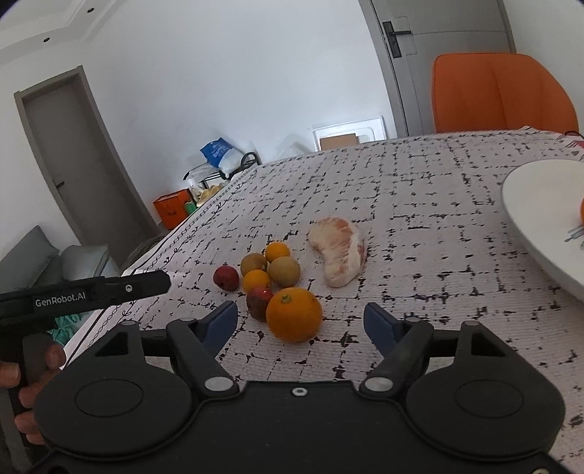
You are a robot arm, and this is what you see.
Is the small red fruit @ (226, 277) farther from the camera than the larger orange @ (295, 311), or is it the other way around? the small red fruit
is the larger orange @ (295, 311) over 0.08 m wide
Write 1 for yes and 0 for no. 0
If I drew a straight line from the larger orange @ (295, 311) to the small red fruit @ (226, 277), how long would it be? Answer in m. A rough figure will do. 0.10 m
